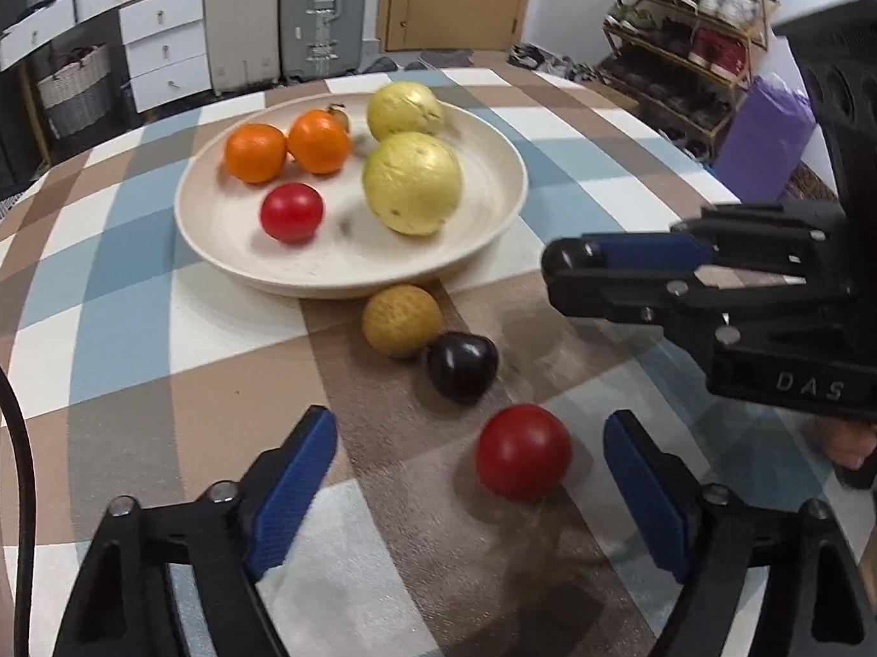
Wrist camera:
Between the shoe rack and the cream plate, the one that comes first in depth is the cream plate.
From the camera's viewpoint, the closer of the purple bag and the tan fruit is the tan fruit.
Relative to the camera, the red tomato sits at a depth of 132 millimetres.
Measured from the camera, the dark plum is 159 millimetres away.
